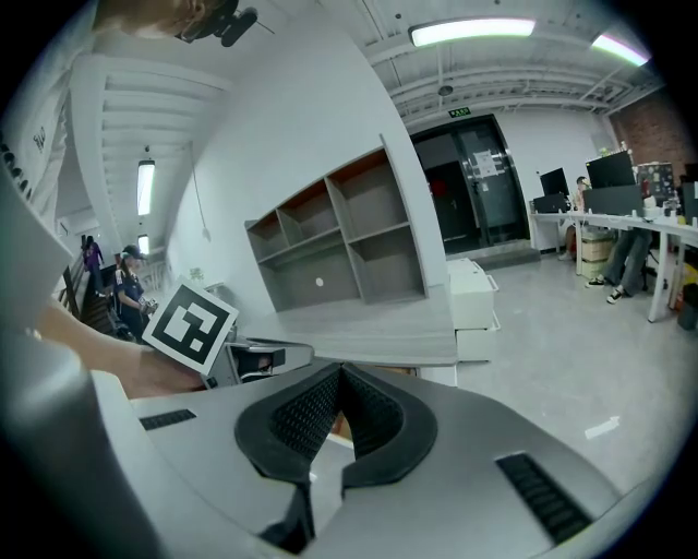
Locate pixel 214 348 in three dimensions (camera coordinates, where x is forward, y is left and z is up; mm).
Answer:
(110, 110, -57)

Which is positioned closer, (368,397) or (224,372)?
(368,397)

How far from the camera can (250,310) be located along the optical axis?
1379mm

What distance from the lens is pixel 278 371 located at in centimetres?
16.2

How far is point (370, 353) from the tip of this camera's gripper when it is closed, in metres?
0.311

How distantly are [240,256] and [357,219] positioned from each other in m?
1.031

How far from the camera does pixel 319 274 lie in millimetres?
907

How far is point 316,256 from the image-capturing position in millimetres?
872

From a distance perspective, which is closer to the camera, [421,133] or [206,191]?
[206,191]

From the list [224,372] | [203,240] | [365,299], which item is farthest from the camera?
[203,240]

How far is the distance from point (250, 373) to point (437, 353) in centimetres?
33.9

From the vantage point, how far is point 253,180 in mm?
902

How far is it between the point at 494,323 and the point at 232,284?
84.22 inches

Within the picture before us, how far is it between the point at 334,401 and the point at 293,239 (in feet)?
2.683

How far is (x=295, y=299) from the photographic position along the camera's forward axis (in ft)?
3.457

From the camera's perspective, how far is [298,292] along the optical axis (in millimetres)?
1020

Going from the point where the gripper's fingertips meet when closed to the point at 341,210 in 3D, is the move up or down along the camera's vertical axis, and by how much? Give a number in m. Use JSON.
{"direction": "up", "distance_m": 0.342}

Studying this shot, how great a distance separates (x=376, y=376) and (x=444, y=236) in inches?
130.56

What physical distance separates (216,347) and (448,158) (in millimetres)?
3602

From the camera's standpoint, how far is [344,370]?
9.7cm

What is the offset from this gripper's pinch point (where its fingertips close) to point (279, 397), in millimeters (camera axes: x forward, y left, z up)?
(-43, 24, -1)

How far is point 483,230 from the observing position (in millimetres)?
2377

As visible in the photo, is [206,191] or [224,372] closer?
[224,372]

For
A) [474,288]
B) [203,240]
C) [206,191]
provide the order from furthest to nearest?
[203,240] > [206,191] > [474,288]

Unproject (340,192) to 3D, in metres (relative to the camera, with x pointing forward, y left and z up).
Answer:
(0.668, 0.026, 0.381)

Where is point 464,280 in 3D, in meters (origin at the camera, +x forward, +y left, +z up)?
(1.002, -0.812, 0.001)

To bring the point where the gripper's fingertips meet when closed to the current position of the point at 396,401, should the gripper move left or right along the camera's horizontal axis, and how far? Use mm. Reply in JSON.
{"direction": "right", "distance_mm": 29}
